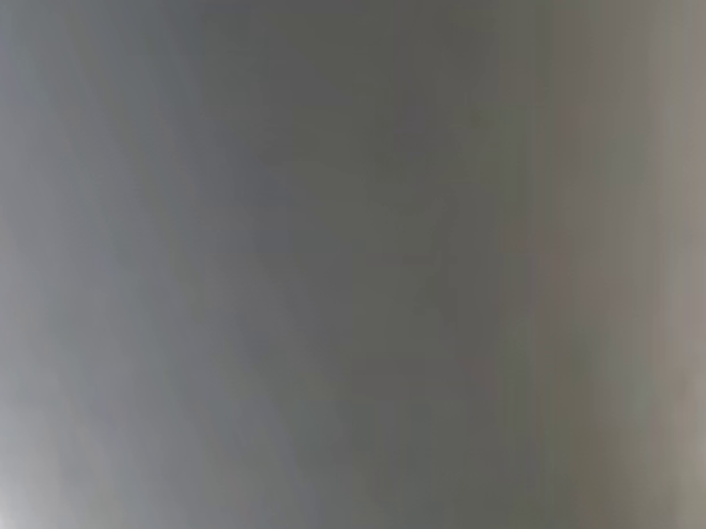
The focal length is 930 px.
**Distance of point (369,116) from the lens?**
That's 44 millimetres.

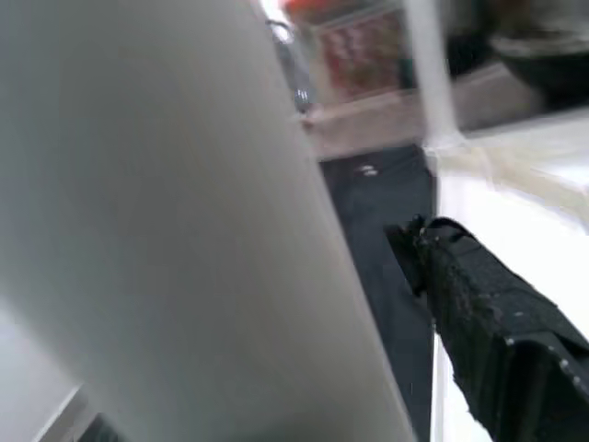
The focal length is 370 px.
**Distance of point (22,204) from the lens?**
That's 72 millimetres.

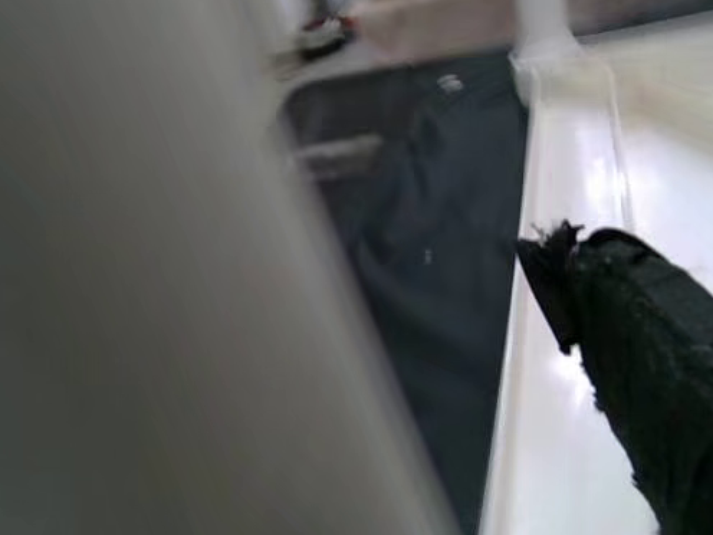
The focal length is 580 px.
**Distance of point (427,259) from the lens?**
That's 347 millimetres.

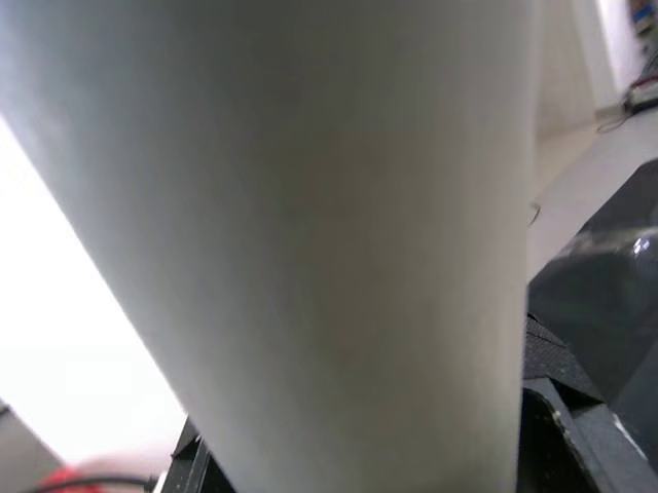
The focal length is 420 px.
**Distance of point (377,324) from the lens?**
That's 53 millimetres.

